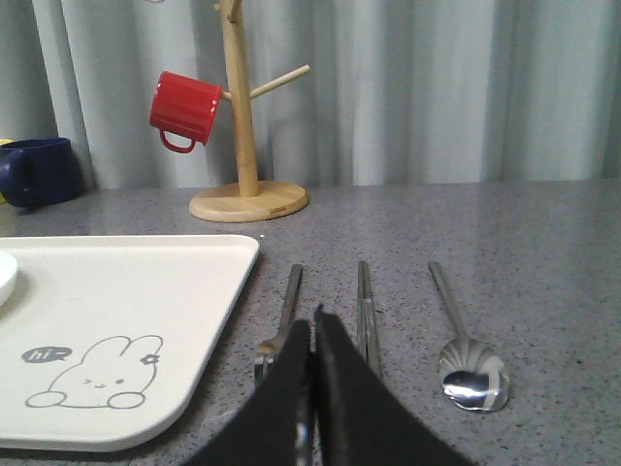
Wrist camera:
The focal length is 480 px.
Query: If the wrist camera rolled 180 degrees about its lens axis, on which side of the slim shiny silver utensil at (367, 329) would the fork at (270, 347) appear, right or left?
A. left B. right
Result: B
Query: If every pixel's x is replaced by image width minus x, does the spoon at (473, 374) then sit to the right or left of the slim shiny silver utensil at (367, 329)?
A. left B. right
Result: A
Query: If the image were flipped only top to bottom, which side of the spoon at (473, 374) would the fork at (270, 347) be on, left or right?
A. left B. right
Result: A
Query: Where should a robot be, right or left of the tray at (113, 320), to push it away from the side edge of the picture it's nearest?
A. right B. left
Result: B
